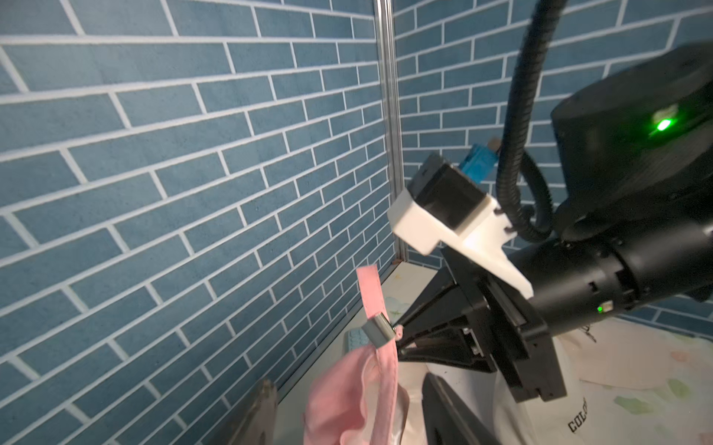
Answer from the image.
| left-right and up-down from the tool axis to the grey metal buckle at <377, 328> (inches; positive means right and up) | 0.8, -1.6 |
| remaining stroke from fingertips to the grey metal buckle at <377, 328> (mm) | 64 |
